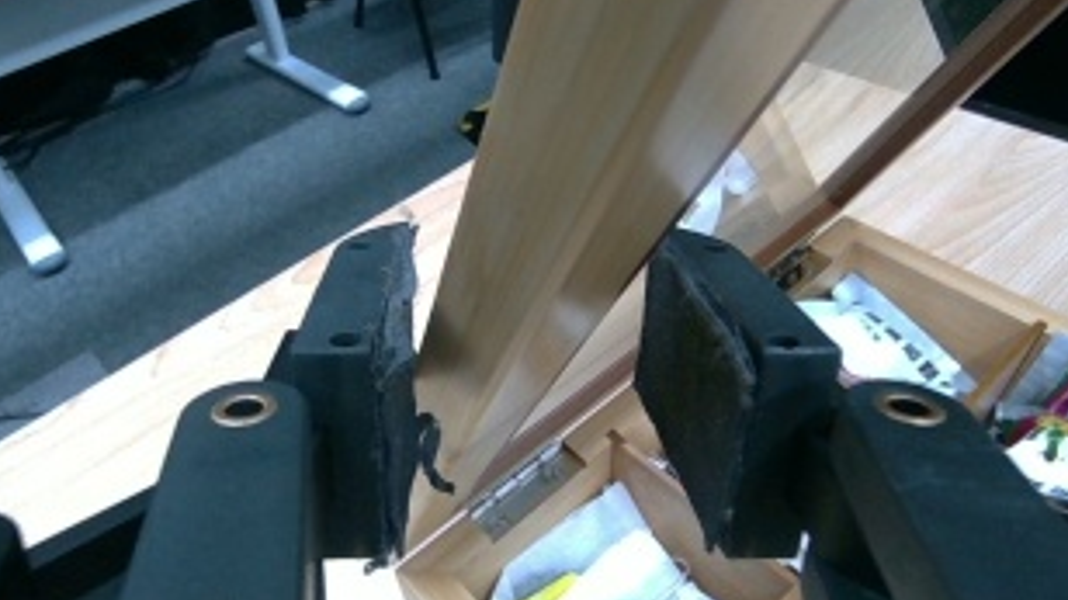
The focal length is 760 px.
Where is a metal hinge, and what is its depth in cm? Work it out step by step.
Pixel: (546, 473)
Edge pixels: (479, 526), (571, 453)
Apparent size = sqrt((571 - 479)^2 + (526 - 453)^2) = 117 px
Actual size ≈ 3.7 cm
Distance = focal length * actual size / apparent size = 760 * 3.7 / 117 = 24.0 cm
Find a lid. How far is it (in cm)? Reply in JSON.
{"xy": [653, 84], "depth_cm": 5.6}
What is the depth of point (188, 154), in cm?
179.3
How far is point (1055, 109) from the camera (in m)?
0.563
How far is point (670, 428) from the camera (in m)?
0.101
